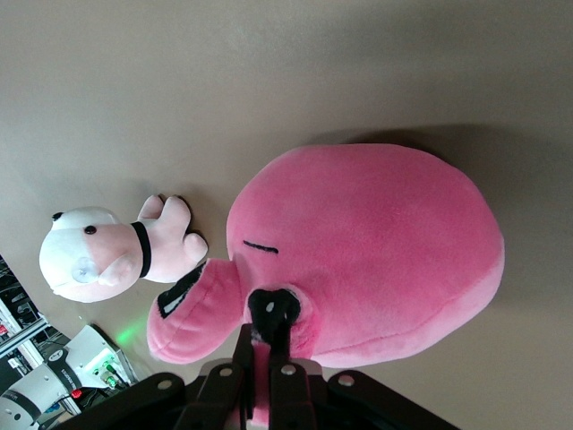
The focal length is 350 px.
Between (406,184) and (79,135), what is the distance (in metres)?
0.54

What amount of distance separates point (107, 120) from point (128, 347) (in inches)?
29.28

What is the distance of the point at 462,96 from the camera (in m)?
0.23

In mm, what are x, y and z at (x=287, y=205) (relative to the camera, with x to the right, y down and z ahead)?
(-1, -6, 207)

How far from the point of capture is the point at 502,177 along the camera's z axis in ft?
0.78

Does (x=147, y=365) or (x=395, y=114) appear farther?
(x=147, y=365)

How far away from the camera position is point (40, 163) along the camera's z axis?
69.0 centimetres

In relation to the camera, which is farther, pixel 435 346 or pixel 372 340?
pixel 435 346

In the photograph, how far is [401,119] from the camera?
0.845ft

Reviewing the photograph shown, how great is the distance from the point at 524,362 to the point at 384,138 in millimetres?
230

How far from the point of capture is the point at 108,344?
1030 millimetres

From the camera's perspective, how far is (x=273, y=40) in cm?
28.4

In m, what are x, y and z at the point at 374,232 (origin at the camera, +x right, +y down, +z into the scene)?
(0.047, 0.009, 0.191)

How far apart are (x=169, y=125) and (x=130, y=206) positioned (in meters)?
0.21

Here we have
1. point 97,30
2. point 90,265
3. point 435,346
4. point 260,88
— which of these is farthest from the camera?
point 97,30

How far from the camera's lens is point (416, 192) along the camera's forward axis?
20.5 cm

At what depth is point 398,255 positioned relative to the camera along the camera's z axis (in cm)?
18.6

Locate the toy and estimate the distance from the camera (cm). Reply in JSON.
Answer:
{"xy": [376, 242], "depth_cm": 18.8}
